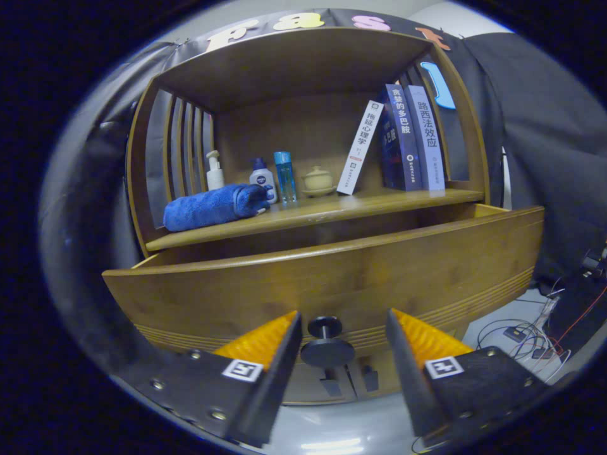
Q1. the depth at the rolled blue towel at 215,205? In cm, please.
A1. 29.3 cm

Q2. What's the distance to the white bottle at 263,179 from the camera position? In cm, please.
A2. 50.9 cm

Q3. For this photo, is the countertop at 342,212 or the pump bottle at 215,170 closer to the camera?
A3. the countertop

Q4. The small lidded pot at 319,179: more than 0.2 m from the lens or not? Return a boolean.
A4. true

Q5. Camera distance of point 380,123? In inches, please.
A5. 16.4 in

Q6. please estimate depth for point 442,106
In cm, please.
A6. 54.4 cm

